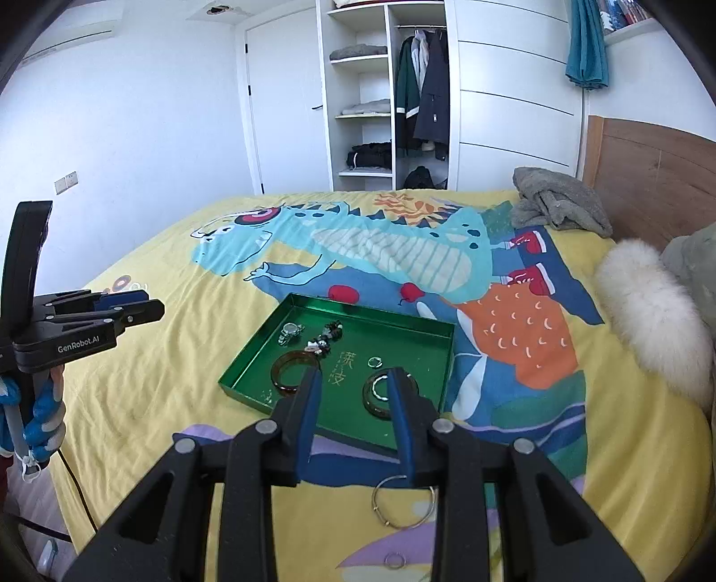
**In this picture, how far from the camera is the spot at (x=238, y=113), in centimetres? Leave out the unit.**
196.5

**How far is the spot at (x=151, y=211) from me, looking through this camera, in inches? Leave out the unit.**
60.9

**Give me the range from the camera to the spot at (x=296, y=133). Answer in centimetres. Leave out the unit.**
199.1

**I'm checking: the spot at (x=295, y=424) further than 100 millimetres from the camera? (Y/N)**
N

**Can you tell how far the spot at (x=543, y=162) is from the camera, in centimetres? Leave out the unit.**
105.0

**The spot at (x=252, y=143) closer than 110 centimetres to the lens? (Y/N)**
N

